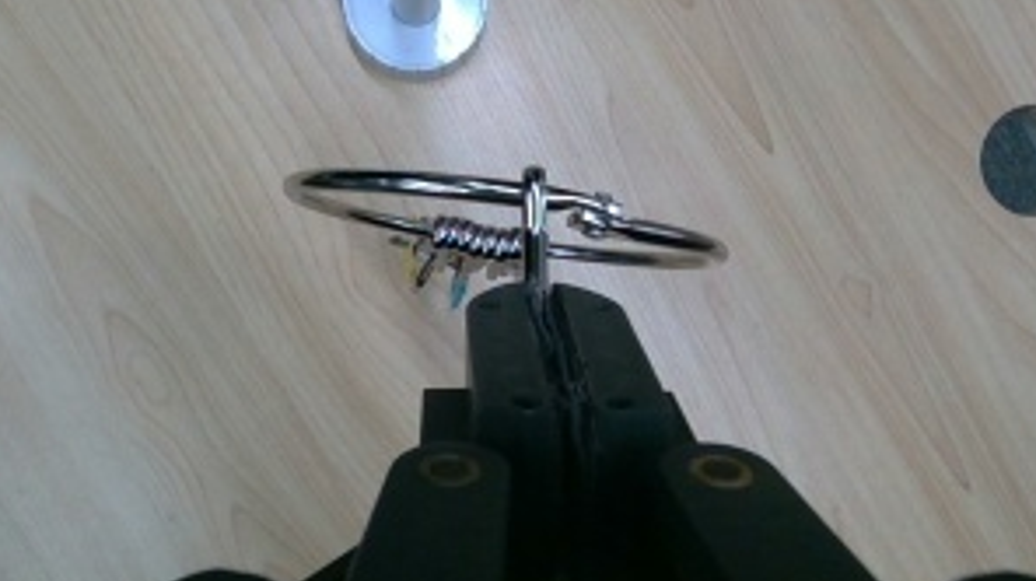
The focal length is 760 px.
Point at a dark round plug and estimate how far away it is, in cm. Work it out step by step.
Position in the image: (1034, 155)
Edges: (1034, 106), (1034, 215)
Size in the image = 215 - 106 = 109 px
Physical size ≈ 4.9 cm
Depth = focal length * physical size / size in the image = 760 * 4.9 / 109 = 34.2 cm
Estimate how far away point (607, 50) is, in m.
0.323
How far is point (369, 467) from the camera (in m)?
0.322
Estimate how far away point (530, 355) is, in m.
0.094
